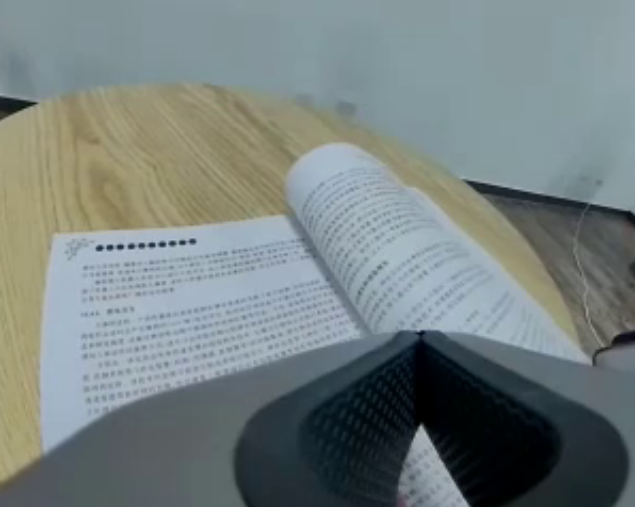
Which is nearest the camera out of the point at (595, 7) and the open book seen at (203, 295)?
the open book seen at (203, 295)
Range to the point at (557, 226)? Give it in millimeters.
1959 mm
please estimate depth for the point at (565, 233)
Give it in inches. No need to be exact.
76 in
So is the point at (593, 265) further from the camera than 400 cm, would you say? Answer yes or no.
no
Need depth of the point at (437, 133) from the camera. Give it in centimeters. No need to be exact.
170 cm
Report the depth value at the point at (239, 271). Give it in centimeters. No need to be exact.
21 cm
